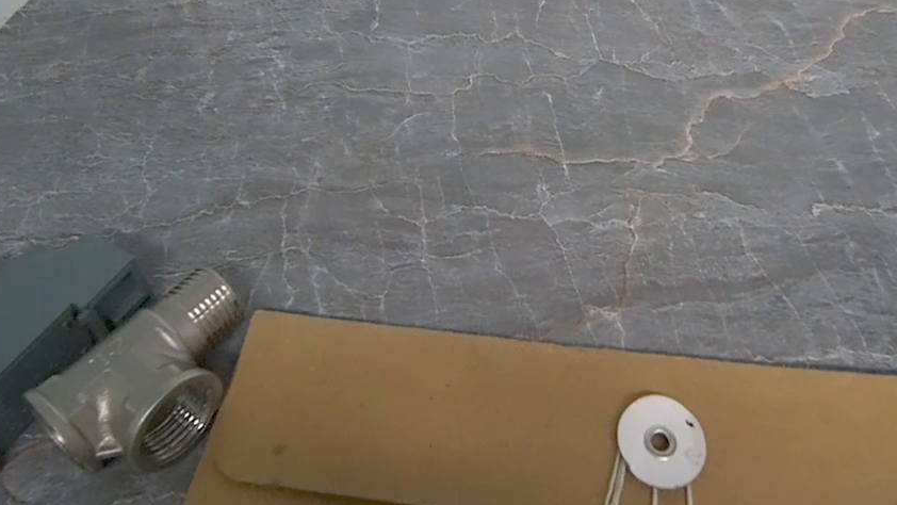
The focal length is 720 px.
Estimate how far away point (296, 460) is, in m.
0.18
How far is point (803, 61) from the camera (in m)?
0.32
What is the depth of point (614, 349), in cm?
21.5
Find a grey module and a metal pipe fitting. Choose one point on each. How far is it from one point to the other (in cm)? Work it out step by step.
Grey module: at (62, 296), depth ≈ 19.4 cm
Metal pipe fitting: at (133, 403), depth ≈ 17.5 cm
Gap across the image ≈ 3.7 cm
Depth gap = 19.4 - 17.5 = 1.9 cm
Total distance = √(gap across the image² + depth gap²) = √(3.7² + 1.9²) = 4.2 cm
